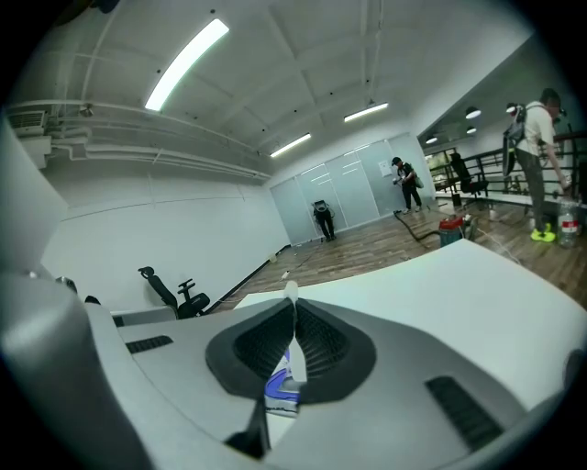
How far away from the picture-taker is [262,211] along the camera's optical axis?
4459mm

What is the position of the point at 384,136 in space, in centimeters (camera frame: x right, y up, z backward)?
(277.3, 298.7, -333.2)

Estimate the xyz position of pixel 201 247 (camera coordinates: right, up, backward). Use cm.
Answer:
(-180.8, -28.4, -236.0)

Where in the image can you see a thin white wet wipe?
[290, 292]

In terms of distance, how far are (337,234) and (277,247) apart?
1971 mm

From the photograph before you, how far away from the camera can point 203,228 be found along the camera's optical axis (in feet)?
8.243

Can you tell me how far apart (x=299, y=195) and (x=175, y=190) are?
359.4 centimetres

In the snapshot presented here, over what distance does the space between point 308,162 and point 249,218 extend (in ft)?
8.873

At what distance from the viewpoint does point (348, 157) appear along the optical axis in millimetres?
3871

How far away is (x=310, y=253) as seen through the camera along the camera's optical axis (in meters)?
3.386

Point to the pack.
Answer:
(281, 388)

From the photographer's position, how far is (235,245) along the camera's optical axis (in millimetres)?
3101

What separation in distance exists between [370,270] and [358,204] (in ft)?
9.779

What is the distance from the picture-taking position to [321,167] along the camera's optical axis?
424.1 centimetres

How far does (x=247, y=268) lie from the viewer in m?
3.184

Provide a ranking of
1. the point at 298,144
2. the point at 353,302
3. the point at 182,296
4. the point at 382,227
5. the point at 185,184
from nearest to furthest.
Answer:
the point at 353,302 < the point at 182,296 < the point at 185,184 < the point at 382,227 < the point at 298,144

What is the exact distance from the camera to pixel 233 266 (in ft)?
9.382

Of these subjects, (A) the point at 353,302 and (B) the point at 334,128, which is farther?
(B) the point at 334,128

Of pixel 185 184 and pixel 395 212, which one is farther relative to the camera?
pixel 395 212
